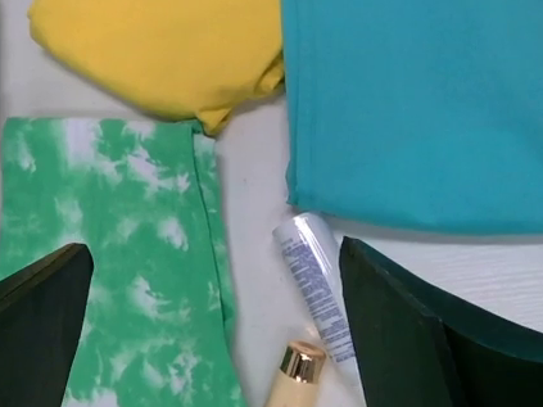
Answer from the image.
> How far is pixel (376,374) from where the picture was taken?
Roughly 11.7cm.
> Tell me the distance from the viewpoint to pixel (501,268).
It's about 39.6cm away.
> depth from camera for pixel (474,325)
8.6cm, roughly.
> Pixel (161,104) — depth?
Maybe 45.7cm.
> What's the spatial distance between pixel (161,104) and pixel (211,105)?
Somewhere around 5.0cm.
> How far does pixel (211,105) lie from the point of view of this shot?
I'd say 44.2cm.
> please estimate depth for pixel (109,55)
Maybe 48.0cm.
